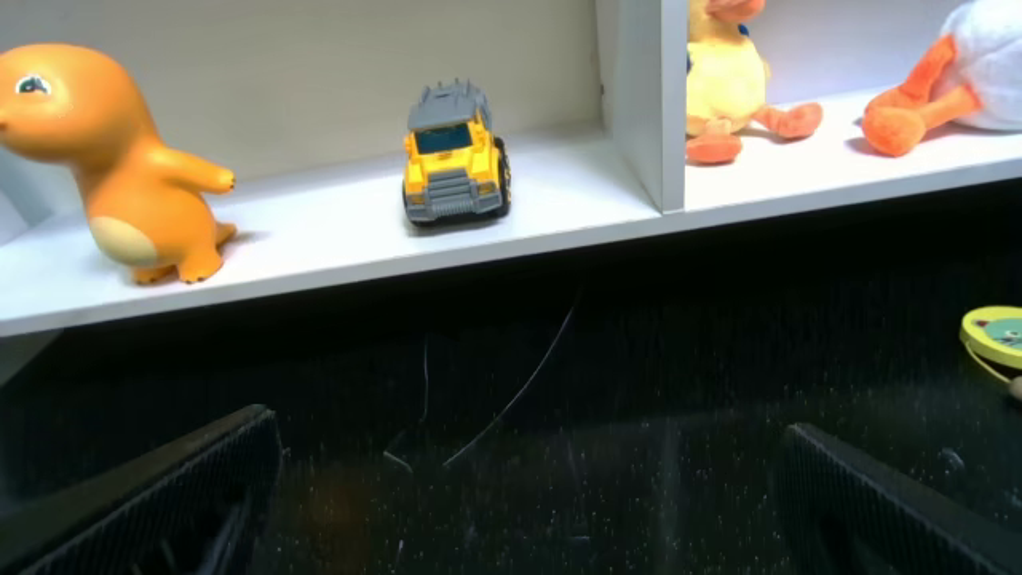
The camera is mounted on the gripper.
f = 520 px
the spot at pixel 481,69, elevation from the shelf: 5.4 cm.
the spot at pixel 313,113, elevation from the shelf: 4.5 cm.
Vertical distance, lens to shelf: 14.2 cm.
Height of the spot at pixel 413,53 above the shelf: 7.6 cm.
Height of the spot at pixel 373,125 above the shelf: 2.6 cm.
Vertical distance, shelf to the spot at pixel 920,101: 2.3 cm.
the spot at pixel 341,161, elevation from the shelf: 0.0 cm.
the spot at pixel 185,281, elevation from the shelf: 0.0 cm.
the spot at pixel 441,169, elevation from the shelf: 3.9 cm.
